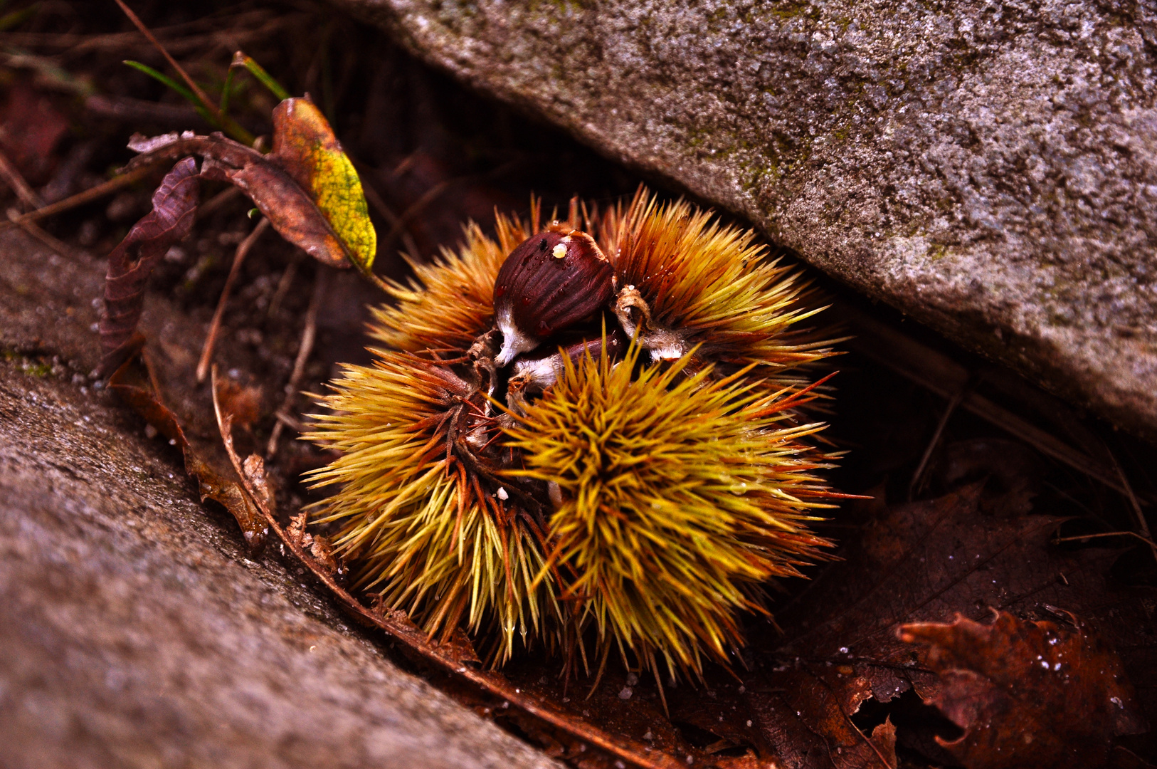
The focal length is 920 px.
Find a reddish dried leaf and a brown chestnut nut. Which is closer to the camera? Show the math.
Reddish dried leaf: pixel (262, 190), depth ≈ 15.0 cm
Brown chestnut nut: pixel (548, 288), depth ≈ 12.9 cm
Depths: 12.9 < 15.0
Closer to the camera: brown chestnut nut
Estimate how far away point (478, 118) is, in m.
0.18
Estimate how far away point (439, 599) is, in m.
0.13
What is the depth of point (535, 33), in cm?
15.2
